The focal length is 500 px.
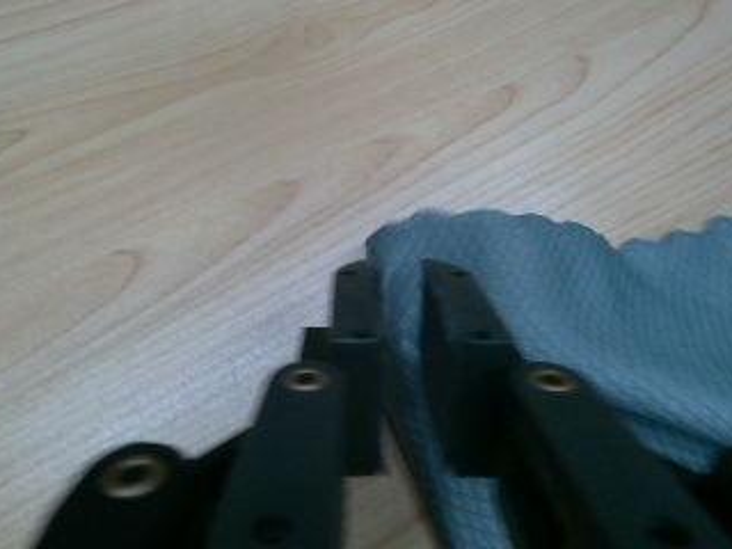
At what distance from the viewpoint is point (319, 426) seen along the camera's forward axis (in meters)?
0.061

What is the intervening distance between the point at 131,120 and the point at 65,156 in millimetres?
24

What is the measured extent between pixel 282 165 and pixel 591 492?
5.02 inches

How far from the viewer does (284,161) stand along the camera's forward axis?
0.155 meters

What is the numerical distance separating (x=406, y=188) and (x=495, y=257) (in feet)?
0.140

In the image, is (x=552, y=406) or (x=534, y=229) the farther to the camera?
(x=534, y=229)

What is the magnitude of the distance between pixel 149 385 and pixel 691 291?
0.134m

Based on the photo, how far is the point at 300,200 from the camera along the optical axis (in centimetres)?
14.9

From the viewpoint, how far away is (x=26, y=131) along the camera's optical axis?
0.516 ft

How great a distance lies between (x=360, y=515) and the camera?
109mm

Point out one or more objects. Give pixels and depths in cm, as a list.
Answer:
- cloth (598,332): 11.0 cm

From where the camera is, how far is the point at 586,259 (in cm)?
12.4

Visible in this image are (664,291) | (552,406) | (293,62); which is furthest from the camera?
(293,62)

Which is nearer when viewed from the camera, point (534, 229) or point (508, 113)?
point (534, 229)

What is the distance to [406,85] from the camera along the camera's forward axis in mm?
173

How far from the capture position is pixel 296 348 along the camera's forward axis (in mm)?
126

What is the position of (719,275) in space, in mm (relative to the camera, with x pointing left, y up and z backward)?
(-88, 0, -125)

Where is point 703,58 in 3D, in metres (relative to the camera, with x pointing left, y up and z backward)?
(-0.124, 0.079, -0.185)
